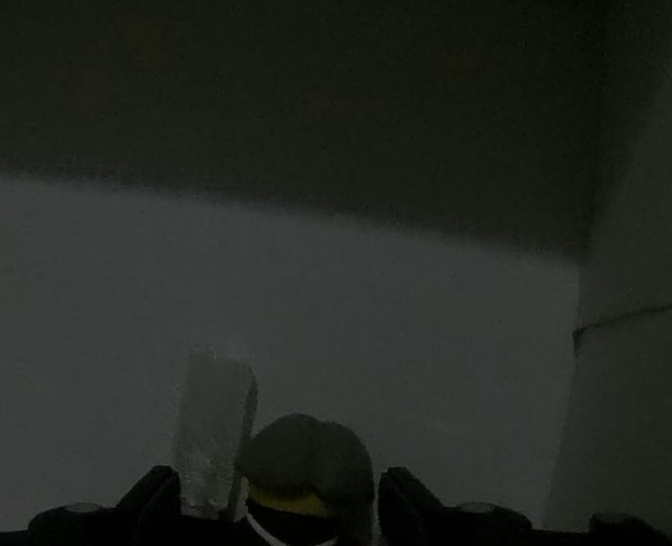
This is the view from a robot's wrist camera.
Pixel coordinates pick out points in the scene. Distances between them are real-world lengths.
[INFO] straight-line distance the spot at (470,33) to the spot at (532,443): 12.5 cm
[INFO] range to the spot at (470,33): 18.3 cm
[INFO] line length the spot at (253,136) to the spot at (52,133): 6.5 cm
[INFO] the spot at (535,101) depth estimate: 18.0 cm
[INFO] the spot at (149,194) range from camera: 17.6 cm
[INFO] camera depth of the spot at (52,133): 18.0 cm
